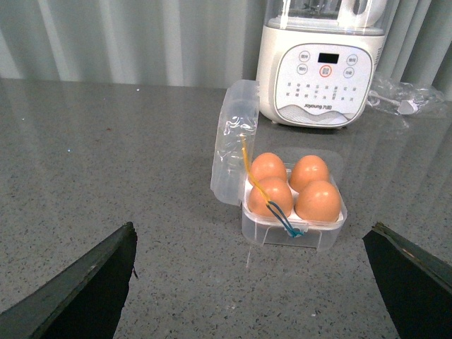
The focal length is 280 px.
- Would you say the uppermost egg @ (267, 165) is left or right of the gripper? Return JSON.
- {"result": "right"}
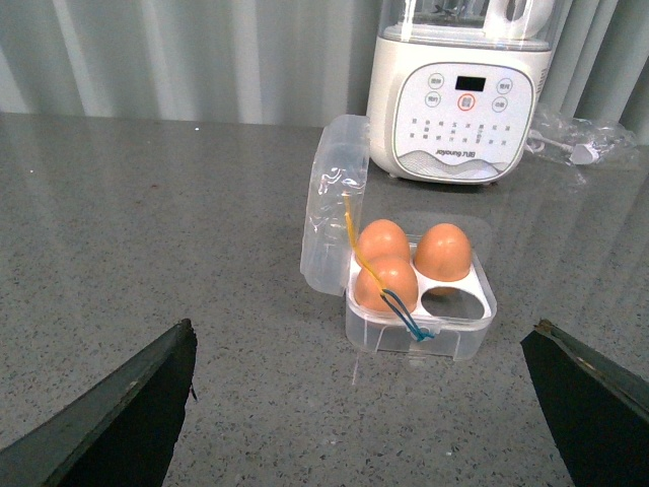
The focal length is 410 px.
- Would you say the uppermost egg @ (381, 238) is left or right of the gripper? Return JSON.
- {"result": "right"}
